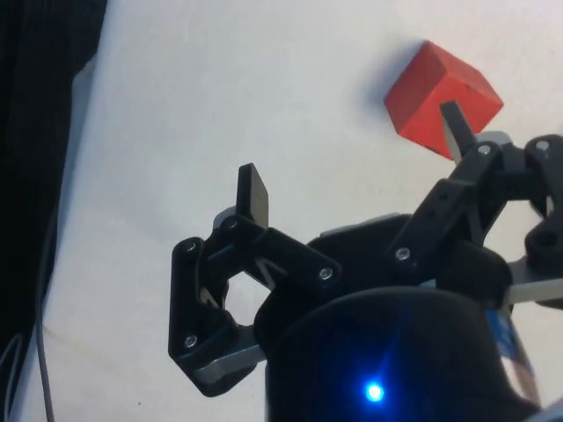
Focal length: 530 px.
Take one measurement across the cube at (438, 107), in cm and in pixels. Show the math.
Real size ≈ 6.8 cm
Opposite edges: (414, 142), (470, 65)
Apparent size = √((470 - 414)² + (142 - 65)²) = 95 px
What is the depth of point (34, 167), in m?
1.179
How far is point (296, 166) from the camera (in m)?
0.422
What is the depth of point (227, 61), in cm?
36.3
